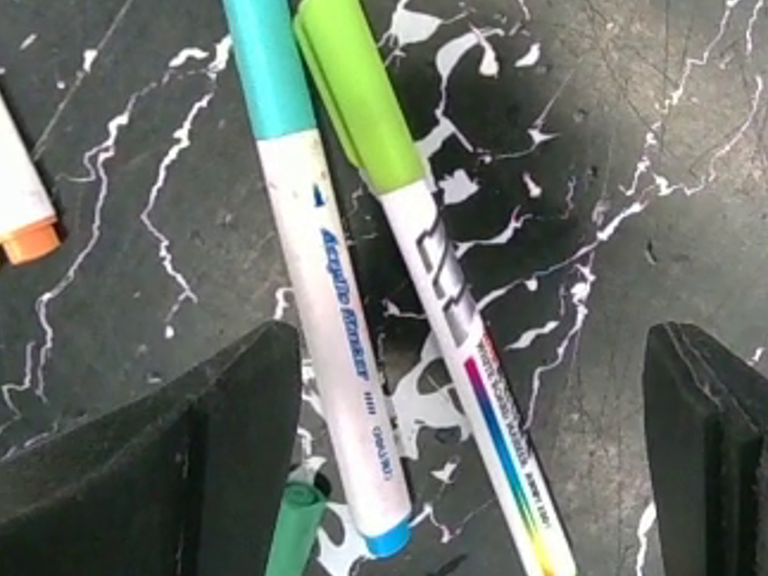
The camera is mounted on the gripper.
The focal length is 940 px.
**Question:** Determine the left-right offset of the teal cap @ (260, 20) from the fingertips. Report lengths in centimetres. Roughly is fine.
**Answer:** 4 to the left

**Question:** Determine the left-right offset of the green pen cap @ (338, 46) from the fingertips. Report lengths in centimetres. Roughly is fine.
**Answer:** 3 to the left

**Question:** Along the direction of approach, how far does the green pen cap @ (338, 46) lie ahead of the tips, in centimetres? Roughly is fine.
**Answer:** 6

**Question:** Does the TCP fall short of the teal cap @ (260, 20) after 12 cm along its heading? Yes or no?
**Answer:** No

